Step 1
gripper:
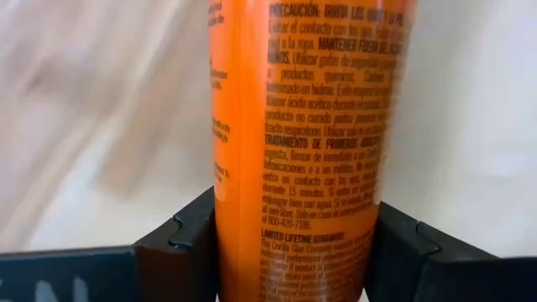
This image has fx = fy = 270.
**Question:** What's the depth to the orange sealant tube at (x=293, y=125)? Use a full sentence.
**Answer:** The orange sealant tube at (x=293, y=125) appears at a camera distance of 5.6 cm.

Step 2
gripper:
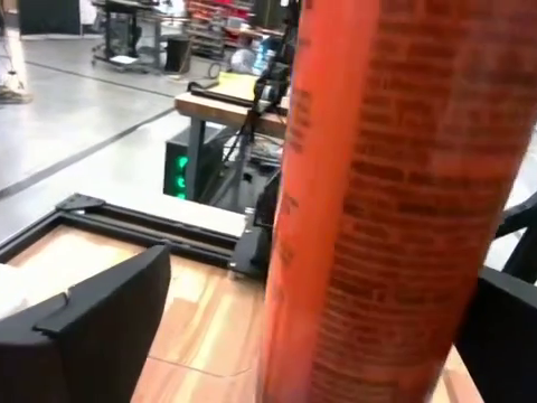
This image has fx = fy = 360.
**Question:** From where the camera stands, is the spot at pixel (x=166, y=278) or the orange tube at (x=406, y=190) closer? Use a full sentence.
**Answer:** Of the orange tube at (x=406, y=190) and the spot at pixel (x=166, y=278), the one nearer the lens is the orange tube at (x=406, y=190).

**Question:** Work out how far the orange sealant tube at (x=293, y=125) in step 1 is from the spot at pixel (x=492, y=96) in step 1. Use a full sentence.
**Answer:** The vector from the orange sealant tube at (x=293, y=125) in step 1 to the spot at pixel (x=492, y=96) in step 1 has a length of 10.4 cm.

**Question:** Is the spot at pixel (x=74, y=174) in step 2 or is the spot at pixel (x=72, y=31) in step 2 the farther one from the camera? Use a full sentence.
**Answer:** Of the spot at pixel (x=74, y=174) in step 2 and the spot at pixel (x=72, y=31) in step 2, the one with the larger depth is the spot at pixel (x=72, y=31) in step 2.

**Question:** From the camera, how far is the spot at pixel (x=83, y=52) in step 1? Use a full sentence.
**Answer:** From the lens, the spot at pixel (x=83, y=52) in step 1 is about 9.8 cm away.

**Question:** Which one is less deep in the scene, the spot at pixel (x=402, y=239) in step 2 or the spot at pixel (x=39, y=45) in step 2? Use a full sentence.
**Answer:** The spot at pixel (x=402, y=239) in step 2 and the spot at pixel (x=39, y=45) in step 2 differ in depth, and the closer of them is the spot at pixel (x=402, y=239) in step 2.

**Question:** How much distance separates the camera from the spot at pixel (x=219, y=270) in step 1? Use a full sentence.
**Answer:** From the lens, the spot at pixel (x=219, y=270) in step 1 is about 7.8 cm away.

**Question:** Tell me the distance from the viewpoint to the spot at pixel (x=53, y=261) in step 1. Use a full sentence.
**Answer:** The spot at pixel (x=53, y=261) in step 1 is at a depth of 3.5 cm.

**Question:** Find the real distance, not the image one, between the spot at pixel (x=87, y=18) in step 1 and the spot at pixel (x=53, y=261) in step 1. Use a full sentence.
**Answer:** The direct distance between the spot at pixel (x=87, y=18) in step 1 and the spot at pixel (x=53, y=261) in step 1 works out to 9.3 cm.

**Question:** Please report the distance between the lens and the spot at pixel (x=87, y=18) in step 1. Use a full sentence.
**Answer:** The estimated depth of the spot at pixel (x=87, y=18) in step 1 from the camera is 9.5 cm.

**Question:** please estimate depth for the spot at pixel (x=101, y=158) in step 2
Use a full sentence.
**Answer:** The spot at pixel (x=101, y=158) in step 2 appears at a camera distance of 292.4 cm.

